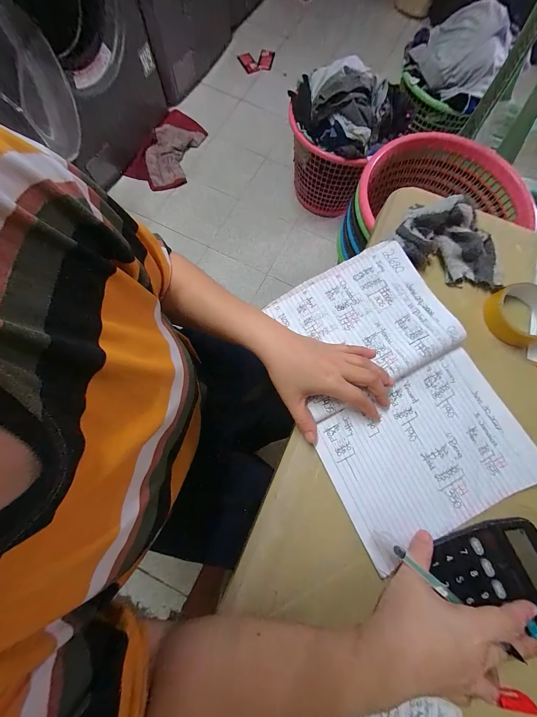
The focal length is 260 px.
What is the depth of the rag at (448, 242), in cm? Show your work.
Opposite edges: (394, 239), (492, 239)
Actual size: about 14.3 cm
Size in the image = 492 - 394 = 98 px
Depth = focal length * actual size / size in the image = 260 * 14.3 / 98 = 37.9 cm
